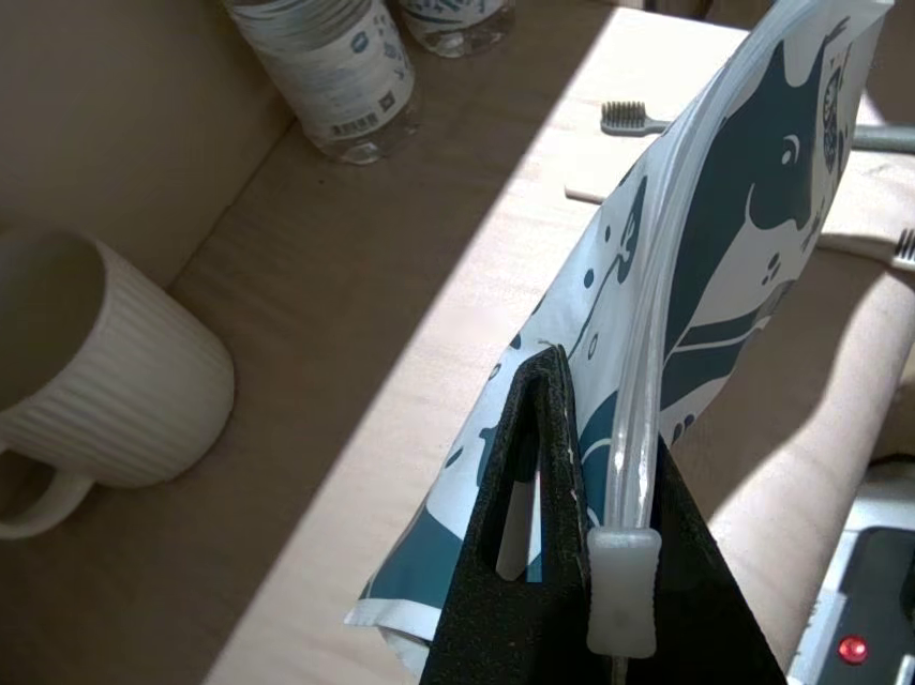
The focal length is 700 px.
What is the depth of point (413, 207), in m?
0.379
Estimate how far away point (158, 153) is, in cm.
35.6
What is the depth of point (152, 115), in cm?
34.6
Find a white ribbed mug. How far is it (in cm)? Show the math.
Pixel: (29, 306)
Edges: (6, 233), (112, 486)
Size in the image = sqrt((112 - 6)^2 + (486 - 233)^2) = 274 px
Real size: about 11.7 cm
Depth = focal length * real size / size in the image = 700 * 11.7 / 274 = 29.9 cm
